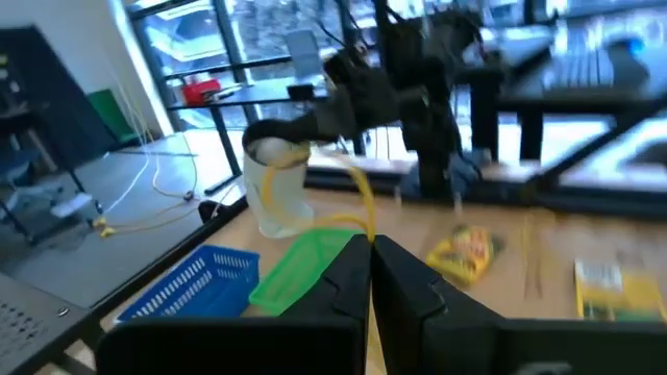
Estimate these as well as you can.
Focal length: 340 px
viewer distance to pixel [170, 63] (cm)	411.3
camera distance difference pixel [563, 260] vs pixel [387, 293] (cm)	35.0
range to pixel [168, 42] (cm)	398.7
additional distance pixel [0, 136] beyond pixel [571, 164] (cm)	201.4
pixel [513, 92] depth (cm)	87.6
